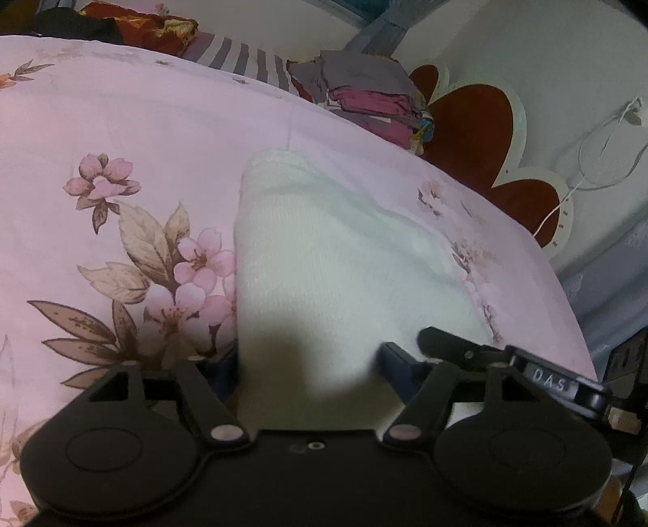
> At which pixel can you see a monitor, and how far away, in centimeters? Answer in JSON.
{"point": null, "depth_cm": null}
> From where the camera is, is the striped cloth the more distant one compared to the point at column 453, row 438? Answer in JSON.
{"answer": true}
